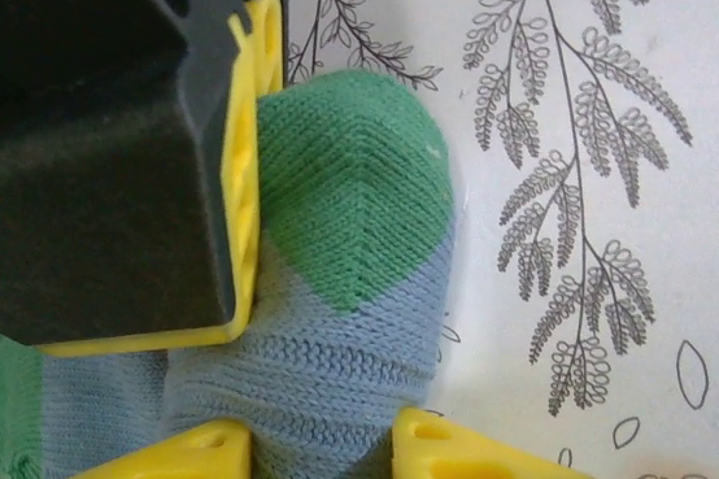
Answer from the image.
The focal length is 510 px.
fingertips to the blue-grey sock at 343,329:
0.026 meters
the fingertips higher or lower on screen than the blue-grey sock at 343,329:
lower
